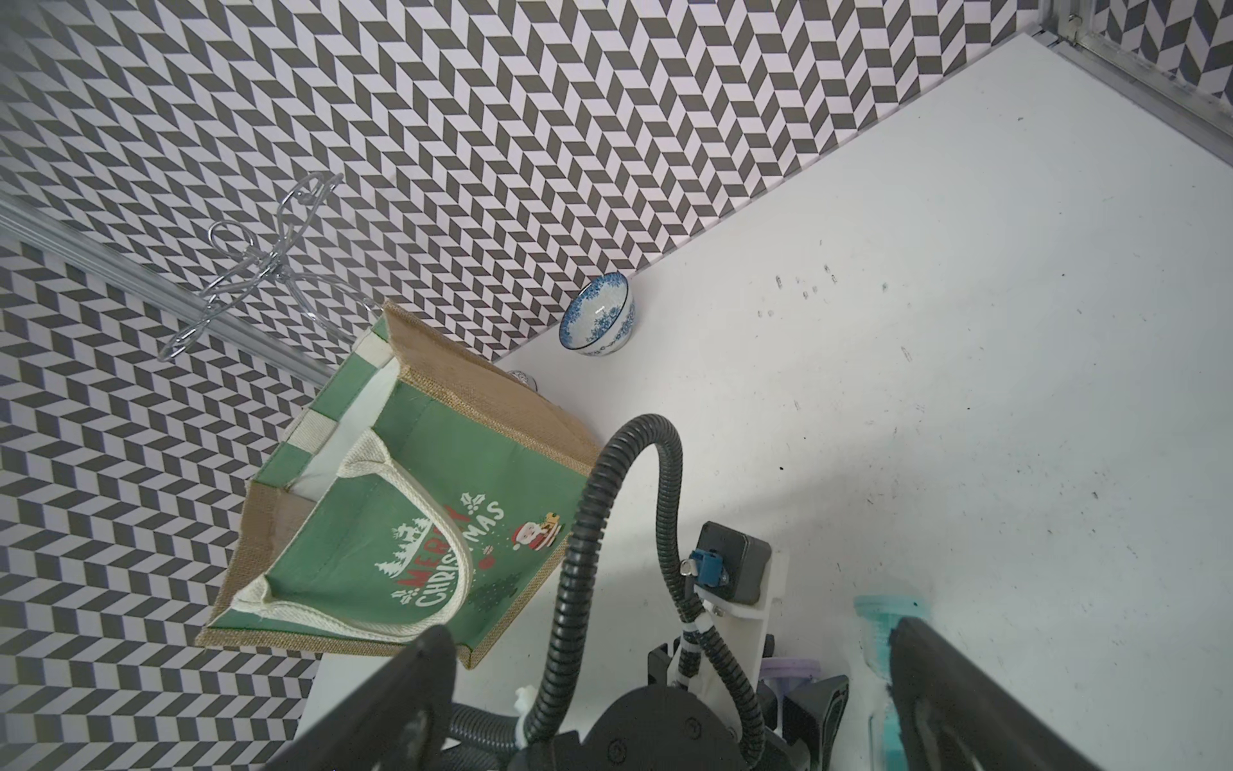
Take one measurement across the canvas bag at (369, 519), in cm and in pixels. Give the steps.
True size ≈ 30.3 cm
Endpoints: (270, 456), (516, 613)
Size in pixels = √((516 - 270)² + (613 - 456)²) = 292 px
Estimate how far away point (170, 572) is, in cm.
59.3
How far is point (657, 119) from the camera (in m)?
0.526
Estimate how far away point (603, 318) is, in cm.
63.6
